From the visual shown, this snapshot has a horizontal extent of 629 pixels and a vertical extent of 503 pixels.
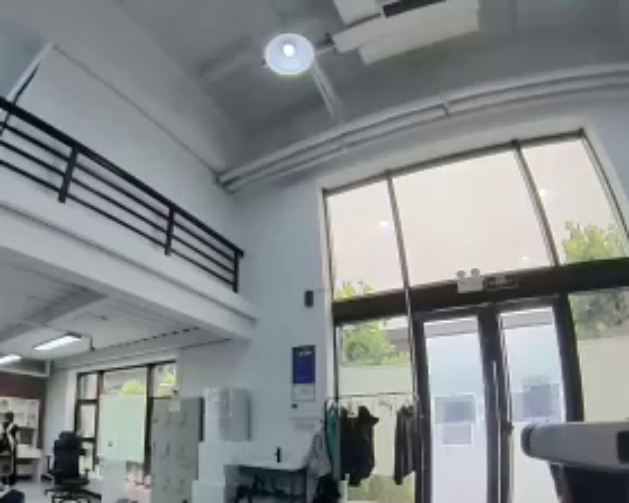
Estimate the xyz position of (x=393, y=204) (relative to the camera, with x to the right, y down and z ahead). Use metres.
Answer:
(1.008, -0.619, 4.622)

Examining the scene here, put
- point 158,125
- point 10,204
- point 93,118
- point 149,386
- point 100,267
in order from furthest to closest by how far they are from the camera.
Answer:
point 149,386 > point 158,125 > point 93,118 > point 100,267 > point 10,204

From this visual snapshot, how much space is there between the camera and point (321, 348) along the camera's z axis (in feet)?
12.573

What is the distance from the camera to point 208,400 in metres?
3.652

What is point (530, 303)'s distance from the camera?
11.375ft

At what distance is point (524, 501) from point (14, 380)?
25.413 feet

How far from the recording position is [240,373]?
13.381 feet

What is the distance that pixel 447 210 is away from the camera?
14.204ft

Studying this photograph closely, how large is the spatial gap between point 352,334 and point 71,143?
3581 mm

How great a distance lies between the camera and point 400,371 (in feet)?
12.001

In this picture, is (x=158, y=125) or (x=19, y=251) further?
(x=158, y=125)

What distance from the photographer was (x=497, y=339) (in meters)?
3.473

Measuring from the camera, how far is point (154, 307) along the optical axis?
9.817 ft

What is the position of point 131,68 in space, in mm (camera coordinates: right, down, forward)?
(-2008, -2332, 3745)

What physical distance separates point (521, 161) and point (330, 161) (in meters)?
2.403

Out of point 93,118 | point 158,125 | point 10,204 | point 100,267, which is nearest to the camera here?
point 10,204

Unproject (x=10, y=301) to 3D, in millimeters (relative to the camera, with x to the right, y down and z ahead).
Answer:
(-3508, 337, 3005)

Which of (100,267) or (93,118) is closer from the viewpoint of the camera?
(100,267)

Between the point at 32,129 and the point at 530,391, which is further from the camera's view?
the point at 530,391

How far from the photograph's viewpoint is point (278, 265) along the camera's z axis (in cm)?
457.1

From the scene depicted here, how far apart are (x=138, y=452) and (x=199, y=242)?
3.655 metres

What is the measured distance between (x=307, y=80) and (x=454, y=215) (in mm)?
2677

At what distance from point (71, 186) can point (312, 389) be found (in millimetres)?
3241
